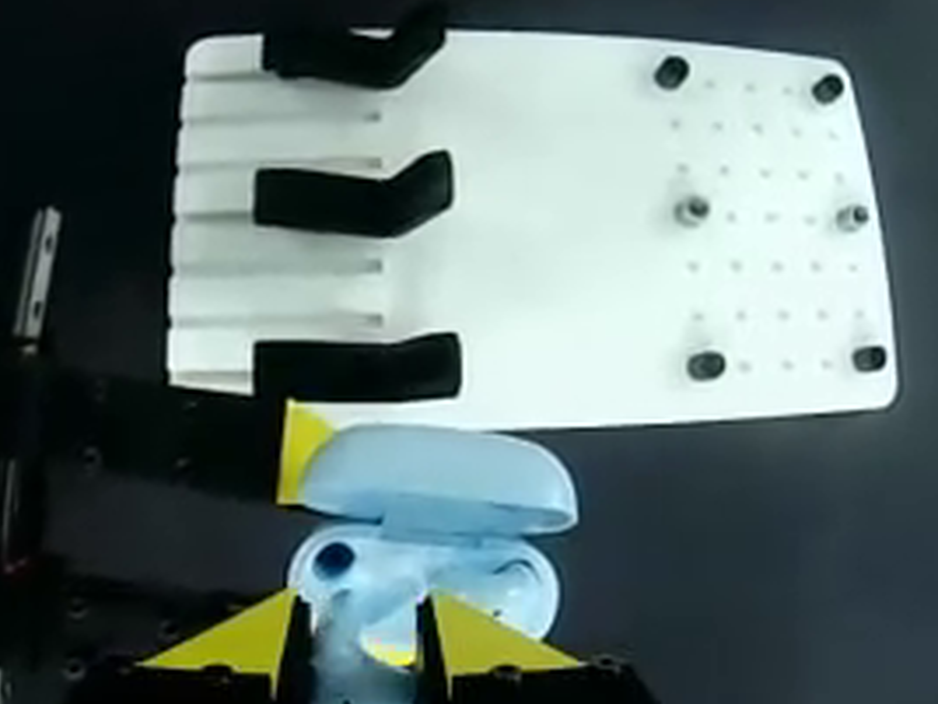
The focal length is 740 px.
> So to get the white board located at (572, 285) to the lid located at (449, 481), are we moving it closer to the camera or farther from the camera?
Closer
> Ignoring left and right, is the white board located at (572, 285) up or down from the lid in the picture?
Up
